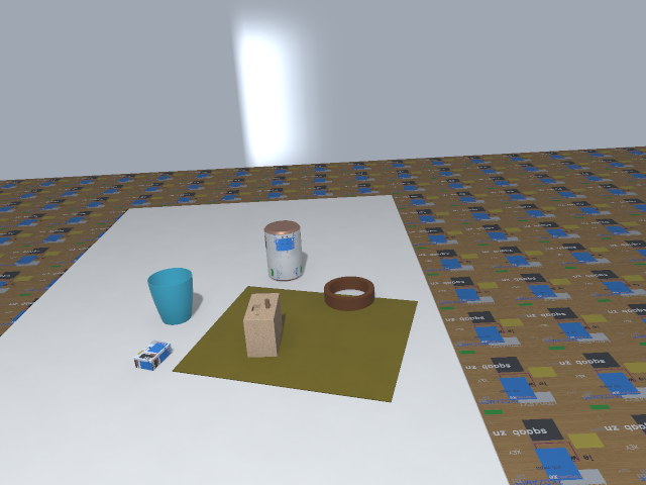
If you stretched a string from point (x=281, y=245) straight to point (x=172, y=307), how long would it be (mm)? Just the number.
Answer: 249
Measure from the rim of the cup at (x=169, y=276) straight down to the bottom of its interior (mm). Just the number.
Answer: 77
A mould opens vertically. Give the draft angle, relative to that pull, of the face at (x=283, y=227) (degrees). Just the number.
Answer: 88
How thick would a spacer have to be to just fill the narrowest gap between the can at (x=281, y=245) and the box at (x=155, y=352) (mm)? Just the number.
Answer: 291
